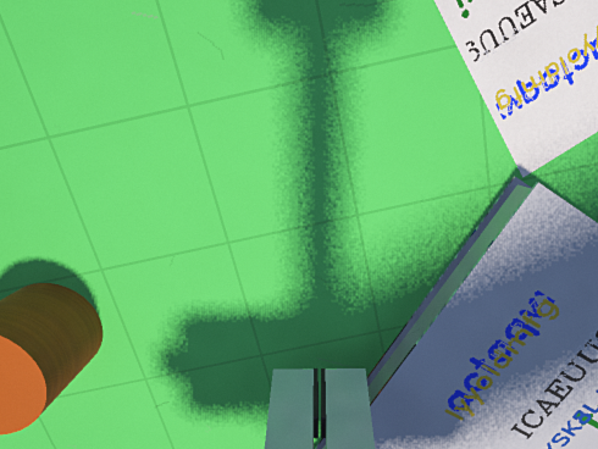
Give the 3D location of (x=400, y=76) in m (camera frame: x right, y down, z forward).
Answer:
(0.028, -0.041, 0.113)

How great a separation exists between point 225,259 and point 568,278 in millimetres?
101

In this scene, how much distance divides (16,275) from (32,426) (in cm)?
5.6

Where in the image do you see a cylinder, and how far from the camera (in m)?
[14,359], 0.103 m

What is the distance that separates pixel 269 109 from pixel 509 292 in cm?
8.6

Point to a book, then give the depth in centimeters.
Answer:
(544, 393), 12.0 centimeters

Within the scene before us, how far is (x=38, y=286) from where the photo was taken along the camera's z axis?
12.8 cm

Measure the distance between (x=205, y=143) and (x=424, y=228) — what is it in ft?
0.227

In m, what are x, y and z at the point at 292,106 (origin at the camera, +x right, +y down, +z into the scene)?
(-0.002, -0.033, 0.116)

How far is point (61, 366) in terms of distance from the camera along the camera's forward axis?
4.38 inches

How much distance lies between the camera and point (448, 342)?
0.117m

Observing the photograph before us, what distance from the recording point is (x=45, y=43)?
0.374 feet

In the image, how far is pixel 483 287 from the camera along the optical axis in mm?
113

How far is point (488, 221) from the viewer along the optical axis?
0.396 ft

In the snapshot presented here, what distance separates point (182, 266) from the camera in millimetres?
128

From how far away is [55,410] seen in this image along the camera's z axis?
141 millimetres
